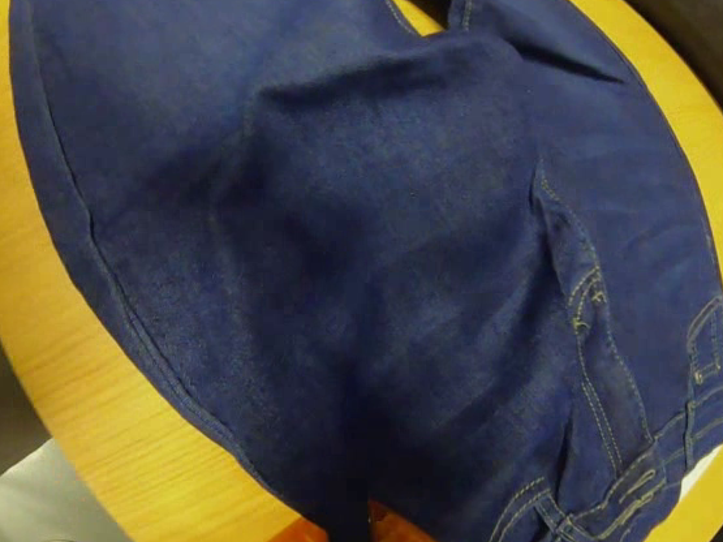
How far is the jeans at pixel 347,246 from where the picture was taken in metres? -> Somewhere near 0.161 m.
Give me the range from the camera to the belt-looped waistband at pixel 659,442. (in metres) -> 0.189 m from the camera.
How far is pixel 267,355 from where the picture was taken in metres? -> Maybe 0.145 m.
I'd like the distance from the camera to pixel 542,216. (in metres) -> 0.190 m or so.
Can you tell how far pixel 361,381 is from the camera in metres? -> Roughly 0.153 m from the viewpoint.
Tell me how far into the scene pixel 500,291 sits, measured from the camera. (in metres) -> Roughly 0.175 m.
